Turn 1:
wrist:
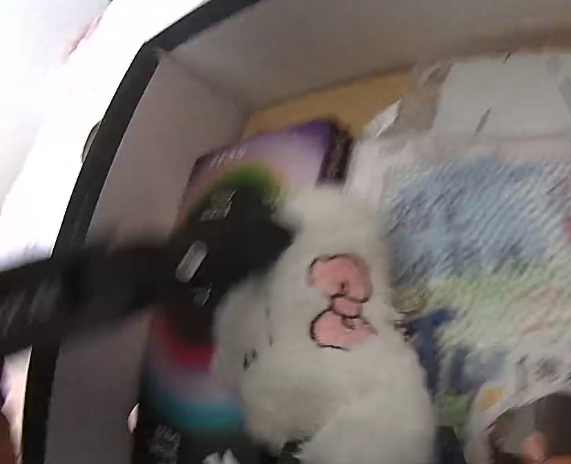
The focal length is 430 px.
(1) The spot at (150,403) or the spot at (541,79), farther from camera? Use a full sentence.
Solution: Of the pair the spot at (150,403) and the spot at (541,79), the one farther out is the spot at (150,403).
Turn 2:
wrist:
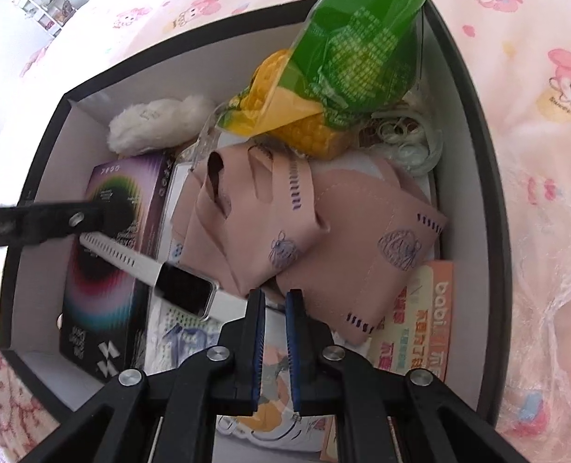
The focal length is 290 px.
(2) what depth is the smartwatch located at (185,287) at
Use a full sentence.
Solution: The smartwatch located at (185,287) sits 0.158 m from the camera.
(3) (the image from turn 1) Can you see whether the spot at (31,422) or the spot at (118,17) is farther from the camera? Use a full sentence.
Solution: Of the spot at (31,422) and the spot at (118,17), the more distant from the viewpoint is the spot at (118,17).
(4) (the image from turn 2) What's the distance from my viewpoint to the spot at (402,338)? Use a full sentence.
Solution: The distance from the camera to the spot at (402,338) is 0.122 m.
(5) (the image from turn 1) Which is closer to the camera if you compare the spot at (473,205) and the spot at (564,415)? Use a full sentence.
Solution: In the depth comparison of the spot at (473,205) and the spot at (564,415), the closer one is the spot at (564,415).
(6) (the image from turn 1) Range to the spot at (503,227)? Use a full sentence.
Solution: The range from the camera to the spot at (503,227) is 0.124 m.
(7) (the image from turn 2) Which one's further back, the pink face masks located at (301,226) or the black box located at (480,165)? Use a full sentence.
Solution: Between the black box located at (480,165) and the pink face masks located at (301,226), the one that lies farther from the camera is the pink face masks.
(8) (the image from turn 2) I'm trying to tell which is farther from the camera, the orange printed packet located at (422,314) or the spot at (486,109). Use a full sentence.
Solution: Of the pair the orange printed packet located at (422,314) and the spot at (486,109), the one farther out is the spot at (486,109).
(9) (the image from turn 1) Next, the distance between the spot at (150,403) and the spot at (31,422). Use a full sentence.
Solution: The distance separating the spot at (150,403) and the spot at (31,422) is roughly 0.067 m.
